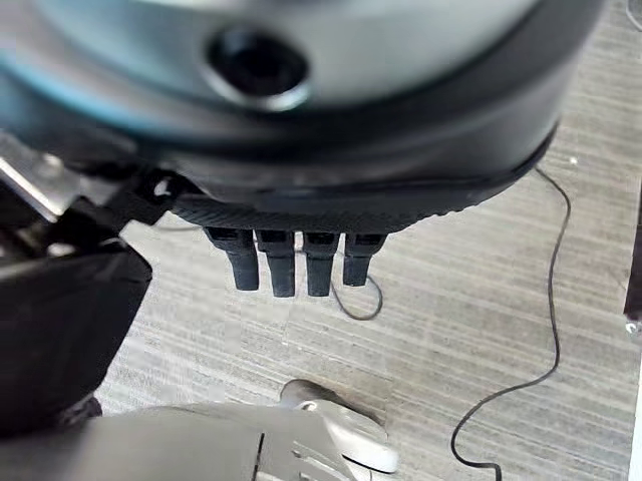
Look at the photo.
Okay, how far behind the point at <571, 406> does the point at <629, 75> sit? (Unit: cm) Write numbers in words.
ten centimetres
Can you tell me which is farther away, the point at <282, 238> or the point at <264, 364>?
the point at <264, 364>
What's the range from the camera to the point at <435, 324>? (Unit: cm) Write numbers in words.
sixty-three centimetres
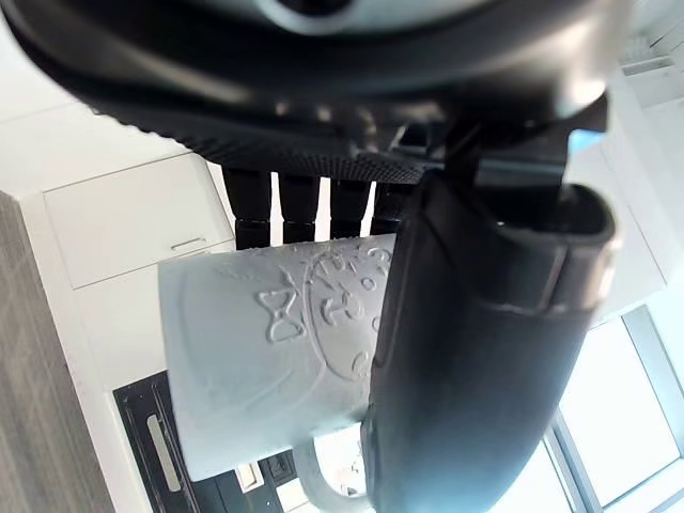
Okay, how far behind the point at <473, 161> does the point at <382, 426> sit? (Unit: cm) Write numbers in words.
two centimetres
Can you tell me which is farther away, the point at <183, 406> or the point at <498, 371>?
the point at <183, 406>
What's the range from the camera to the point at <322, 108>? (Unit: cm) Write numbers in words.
five centimetres
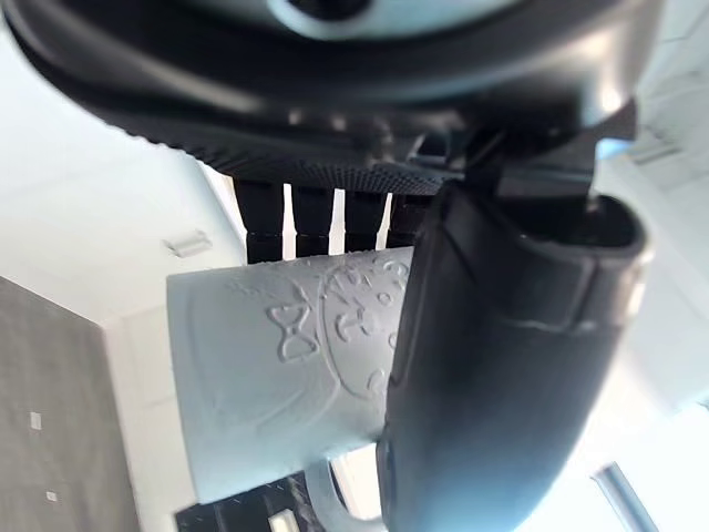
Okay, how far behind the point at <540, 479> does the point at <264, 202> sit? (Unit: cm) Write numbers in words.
six centimetres
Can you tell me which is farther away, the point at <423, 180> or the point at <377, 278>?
the point at <377, 278>
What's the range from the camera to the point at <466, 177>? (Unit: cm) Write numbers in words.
six centimetres
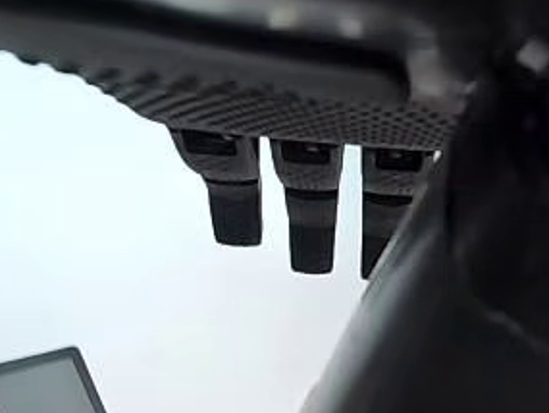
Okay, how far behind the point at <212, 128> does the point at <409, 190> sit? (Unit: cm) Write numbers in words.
four centimetres
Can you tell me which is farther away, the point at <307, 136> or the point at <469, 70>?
the point at <307, 136>
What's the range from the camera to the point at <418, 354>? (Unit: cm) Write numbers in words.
six centimetres
